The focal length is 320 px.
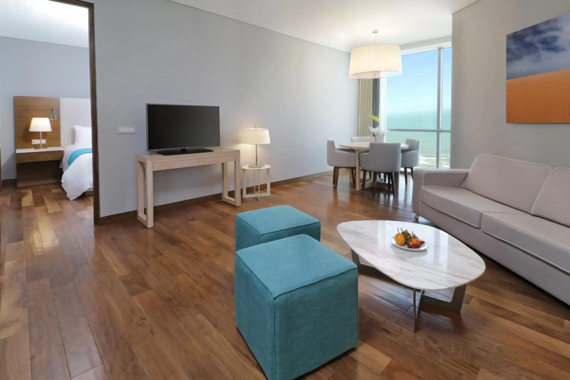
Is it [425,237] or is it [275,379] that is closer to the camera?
[275,379]

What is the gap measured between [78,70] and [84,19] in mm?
1925

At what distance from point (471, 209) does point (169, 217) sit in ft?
10.6

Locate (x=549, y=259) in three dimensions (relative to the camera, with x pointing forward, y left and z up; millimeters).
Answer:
(1965, -1643, -433)

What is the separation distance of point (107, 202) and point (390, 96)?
610cm

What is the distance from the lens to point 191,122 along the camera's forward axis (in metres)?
4.03

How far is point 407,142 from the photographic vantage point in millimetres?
5781

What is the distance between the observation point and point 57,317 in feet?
6.22

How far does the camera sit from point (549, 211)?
8.03 feet

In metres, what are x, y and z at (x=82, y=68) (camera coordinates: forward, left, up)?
(6.30, 4.03, 2.41)

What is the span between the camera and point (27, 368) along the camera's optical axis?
1.49 metres

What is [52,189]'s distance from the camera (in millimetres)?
5297

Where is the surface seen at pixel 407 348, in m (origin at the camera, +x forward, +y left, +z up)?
(1.64, -0.64, -0.82)

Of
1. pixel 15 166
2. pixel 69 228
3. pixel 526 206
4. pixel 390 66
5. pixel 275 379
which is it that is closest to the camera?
pixel 275 379

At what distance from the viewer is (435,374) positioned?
146 cm

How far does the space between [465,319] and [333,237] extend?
1.45 meters

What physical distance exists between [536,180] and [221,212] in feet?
10.8

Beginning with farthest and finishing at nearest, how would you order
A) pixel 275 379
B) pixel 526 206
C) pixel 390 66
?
pixel 390 66 → pixel 526 206 → pixel 275 379

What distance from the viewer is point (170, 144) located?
3871mm

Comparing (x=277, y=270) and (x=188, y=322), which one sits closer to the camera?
(x=277, y=270)

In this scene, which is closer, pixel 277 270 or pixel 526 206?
pixel 277 270

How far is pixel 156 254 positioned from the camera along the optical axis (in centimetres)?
280

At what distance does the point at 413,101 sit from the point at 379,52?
2786mm
